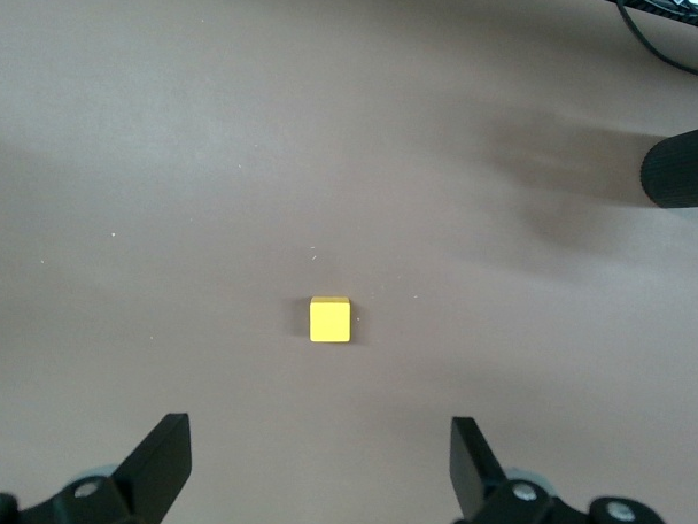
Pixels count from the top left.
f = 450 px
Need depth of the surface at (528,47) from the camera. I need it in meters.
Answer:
approx. 0.587 m
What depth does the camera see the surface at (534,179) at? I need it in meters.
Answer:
approx. 0.599 m
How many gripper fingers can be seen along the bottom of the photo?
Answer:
Two gripper fingers can be seen.
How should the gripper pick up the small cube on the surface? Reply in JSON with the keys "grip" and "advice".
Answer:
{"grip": "opposite sides", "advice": "Centre the fingers over the cube, close them gently on two opposite faces, then lift straight up."}
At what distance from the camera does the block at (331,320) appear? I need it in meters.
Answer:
approx. 0.554 m
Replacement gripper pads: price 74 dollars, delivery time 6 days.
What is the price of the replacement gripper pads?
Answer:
The replacement gripper pads cost 74 dollars.
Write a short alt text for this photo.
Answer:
A small block sits on a plain grey surface in front of a robot gripper's two dark fingers.
